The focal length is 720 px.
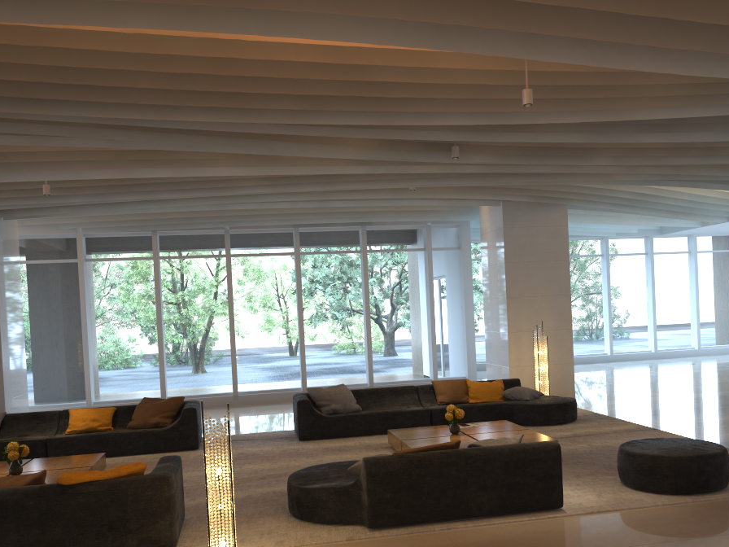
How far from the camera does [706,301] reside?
815 inches

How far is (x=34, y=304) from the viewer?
46.0 feet

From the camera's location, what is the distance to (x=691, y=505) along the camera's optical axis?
5.85 metres

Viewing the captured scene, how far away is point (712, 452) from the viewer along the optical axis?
6201mm

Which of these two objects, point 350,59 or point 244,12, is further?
point 350,59

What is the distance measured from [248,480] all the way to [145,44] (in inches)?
172

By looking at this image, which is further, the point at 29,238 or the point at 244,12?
the point at 29,238

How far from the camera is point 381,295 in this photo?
15161 millimetres

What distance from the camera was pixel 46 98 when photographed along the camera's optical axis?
6.14 meters

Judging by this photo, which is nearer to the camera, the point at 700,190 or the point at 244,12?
the point at 244,12

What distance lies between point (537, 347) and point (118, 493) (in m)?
7.96

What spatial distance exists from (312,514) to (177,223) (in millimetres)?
9265

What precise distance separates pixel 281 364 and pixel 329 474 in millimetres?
8526

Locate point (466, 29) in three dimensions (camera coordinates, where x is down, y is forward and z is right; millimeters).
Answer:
(-1671, 5088, 705)

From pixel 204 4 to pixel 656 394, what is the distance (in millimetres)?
11097

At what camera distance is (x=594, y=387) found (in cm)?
1420

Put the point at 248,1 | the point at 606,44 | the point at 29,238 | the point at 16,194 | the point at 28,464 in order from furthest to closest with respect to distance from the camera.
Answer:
the point at 29,238
the point at 16,194
the point at 28,464
the point at 606,44
the point at 248,1

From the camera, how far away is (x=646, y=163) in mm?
9427

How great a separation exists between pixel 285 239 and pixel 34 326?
5.08m

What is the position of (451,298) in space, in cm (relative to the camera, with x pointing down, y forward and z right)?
(53, 1541, 186)

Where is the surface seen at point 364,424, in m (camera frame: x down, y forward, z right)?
(2.10, 9.91, -0.01)

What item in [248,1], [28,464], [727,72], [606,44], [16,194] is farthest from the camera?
[16,194]

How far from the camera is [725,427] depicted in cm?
921
